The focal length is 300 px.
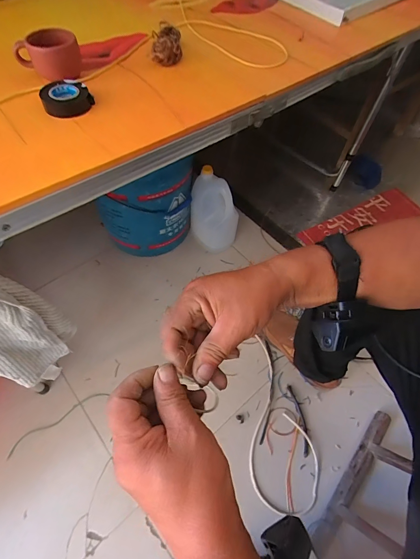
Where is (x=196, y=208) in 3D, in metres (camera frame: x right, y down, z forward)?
(-0.036, -0.194, 0.815)

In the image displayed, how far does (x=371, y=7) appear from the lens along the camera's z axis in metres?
0.539

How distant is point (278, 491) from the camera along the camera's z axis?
0.630 meters

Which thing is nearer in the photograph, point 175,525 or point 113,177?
point 175,525

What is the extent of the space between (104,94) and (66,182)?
164 millimetres

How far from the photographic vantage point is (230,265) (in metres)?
0.918

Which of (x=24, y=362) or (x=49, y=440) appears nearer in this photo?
(x=24, y=362)

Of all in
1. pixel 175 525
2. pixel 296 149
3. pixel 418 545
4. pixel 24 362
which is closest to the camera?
pixel 175 525

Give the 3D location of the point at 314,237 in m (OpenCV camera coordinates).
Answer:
(0.342, -0.137, 0.979)

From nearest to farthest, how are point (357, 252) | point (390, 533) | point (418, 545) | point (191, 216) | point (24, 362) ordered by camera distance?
1. point (357, 252)
2. point (418, 545)
3. point (24, 362)
4. point (390, 533)
5. point (191, 216)

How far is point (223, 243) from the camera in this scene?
2.906 ft

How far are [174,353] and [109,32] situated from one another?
2.066 ft

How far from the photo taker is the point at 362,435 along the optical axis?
697mm

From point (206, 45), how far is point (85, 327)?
26.16 inches

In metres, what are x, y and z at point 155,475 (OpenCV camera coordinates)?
(-0.037, 0.132, 0.201)

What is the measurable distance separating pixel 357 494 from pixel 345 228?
28.97 inches

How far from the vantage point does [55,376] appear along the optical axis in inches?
21.91

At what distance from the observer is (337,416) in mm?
723

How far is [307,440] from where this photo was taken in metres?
0.687

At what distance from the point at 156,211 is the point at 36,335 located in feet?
1.410

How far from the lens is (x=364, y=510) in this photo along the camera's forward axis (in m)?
0.616

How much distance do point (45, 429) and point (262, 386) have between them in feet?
1.662

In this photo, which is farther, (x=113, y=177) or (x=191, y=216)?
(x=191, y=216)
